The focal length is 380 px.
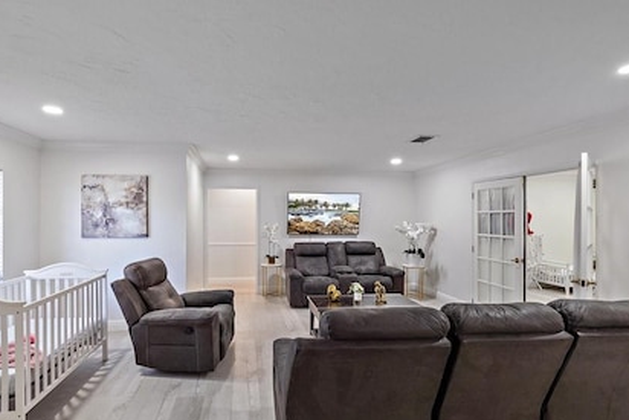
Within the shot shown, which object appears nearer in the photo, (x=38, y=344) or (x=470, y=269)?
(x=38, y=344)

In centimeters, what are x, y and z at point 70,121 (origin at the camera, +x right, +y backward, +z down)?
(-236, -352, -85)

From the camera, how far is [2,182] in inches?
146

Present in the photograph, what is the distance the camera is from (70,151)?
4467 millimetres

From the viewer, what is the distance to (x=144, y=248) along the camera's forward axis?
4.60 metres

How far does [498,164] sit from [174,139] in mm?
4214

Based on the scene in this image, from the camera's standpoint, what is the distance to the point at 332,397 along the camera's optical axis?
1.88 m

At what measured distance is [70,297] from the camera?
2.99 meters

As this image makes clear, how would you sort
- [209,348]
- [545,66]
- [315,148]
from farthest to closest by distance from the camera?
[315,148], [209,348], [545,66]

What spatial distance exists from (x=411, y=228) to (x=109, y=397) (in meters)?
5.71

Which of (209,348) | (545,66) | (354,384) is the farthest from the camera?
(209,348)

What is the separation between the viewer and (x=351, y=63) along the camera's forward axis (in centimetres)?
239

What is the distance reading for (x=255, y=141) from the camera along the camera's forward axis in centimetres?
459

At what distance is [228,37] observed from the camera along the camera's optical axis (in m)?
1.99

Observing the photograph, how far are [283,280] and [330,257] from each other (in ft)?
3.72

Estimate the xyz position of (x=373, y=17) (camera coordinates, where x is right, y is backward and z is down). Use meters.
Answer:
(0.27, -1.86, -0.91)

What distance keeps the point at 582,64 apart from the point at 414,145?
263 cm

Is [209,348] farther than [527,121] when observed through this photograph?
No

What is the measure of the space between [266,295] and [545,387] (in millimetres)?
5309

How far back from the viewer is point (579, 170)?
3695mm

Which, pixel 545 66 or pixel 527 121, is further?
pixel 527 121

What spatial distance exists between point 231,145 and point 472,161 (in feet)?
11.8

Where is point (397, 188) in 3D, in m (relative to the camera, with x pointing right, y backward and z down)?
(1.61, -7.82, -0.42)
